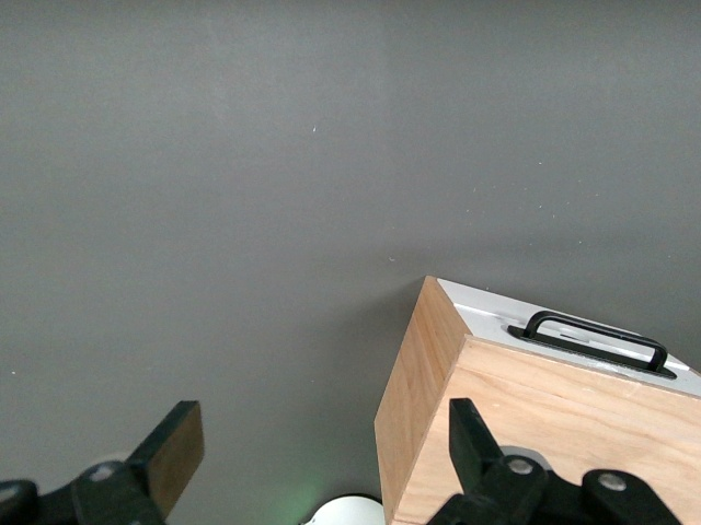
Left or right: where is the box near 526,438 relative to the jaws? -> Right.
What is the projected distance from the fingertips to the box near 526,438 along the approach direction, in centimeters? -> 25.7 centimeters.
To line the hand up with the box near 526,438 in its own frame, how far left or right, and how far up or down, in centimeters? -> 18.6 centimeters right, 13.6 centimeters down.
